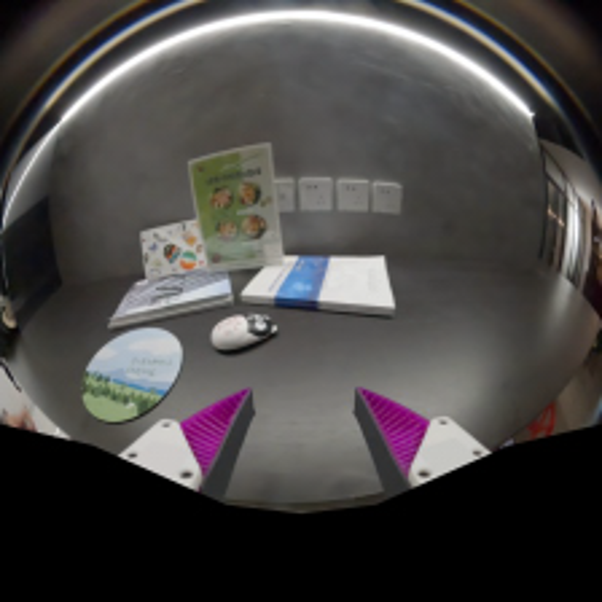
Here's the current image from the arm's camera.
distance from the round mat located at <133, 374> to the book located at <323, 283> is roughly 403 millimetres
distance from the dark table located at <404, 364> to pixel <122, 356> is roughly 467 millimetres
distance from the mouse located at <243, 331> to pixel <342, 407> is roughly 183 millimetres
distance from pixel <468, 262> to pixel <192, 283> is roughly 893 millimetres
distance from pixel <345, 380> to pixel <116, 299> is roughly 636 millimetres
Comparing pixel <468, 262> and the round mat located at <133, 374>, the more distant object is pixel <468, 262>.
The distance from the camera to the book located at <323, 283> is 490 millimetres.
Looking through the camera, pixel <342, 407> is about 253 millimetres away.
